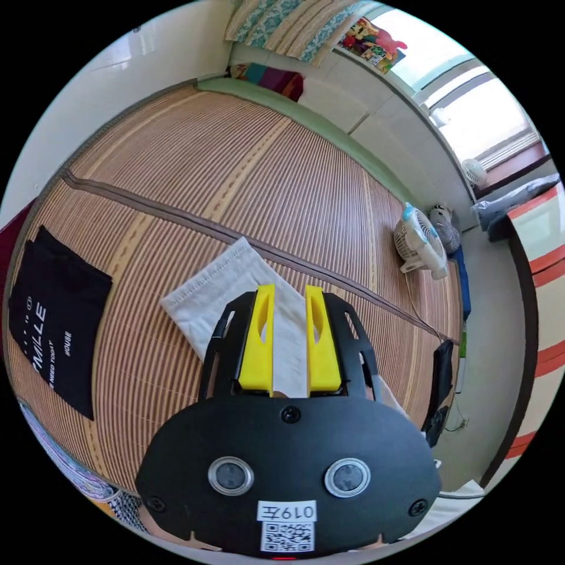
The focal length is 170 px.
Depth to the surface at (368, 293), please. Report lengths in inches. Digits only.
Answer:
17.3
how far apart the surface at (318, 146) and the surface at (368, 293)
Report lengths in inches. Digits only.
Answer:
24.1
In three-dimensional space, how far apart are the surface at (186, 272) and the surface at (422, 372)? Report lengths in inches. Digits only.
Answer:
36.5
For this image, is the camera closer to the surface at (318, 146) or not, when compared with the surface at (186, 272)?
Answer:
No.
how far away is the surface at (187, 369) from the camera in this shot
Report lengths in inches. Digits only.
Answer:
8.9
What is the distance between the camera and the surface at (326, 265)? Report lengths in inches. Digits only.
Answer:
15.5
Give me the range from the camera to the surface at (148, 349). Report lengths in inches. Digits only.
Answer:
8.1
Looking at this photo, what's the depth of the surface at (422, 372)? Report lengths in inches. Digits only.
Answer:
20.8
